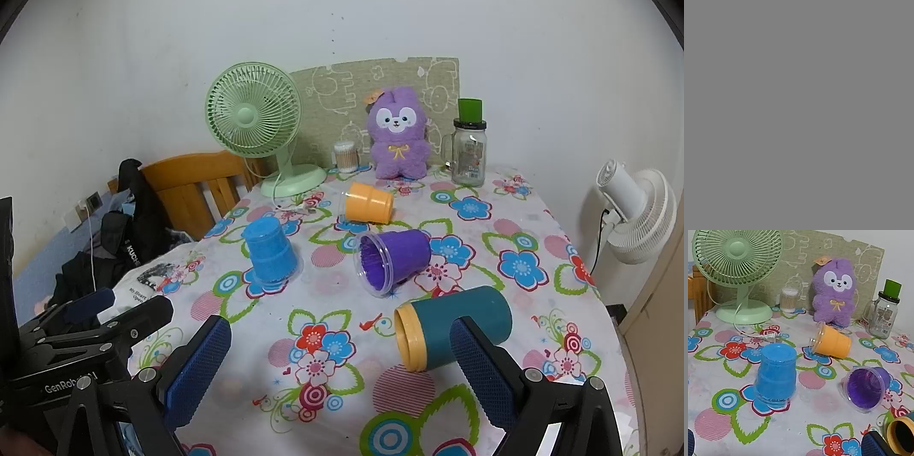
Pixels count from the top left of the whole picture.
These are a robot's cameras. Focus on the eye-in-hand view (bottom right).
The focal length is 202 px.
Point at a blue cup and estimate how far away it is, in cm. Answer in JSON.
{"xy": [776, 374], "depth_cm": 29.5}
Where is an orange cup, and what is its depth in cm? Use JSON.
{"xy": [831, 341], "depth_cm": 41.3}
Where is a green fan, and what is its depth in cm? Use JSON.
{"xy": [738, 261], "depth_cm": 40.2}
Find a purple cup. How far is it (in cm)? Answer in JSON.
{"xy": [867, 387], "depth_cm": 35.9}
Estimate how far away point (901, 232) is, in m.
0.472
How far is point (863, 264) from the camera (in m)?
0.568
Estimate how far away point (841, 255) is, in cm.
56.0
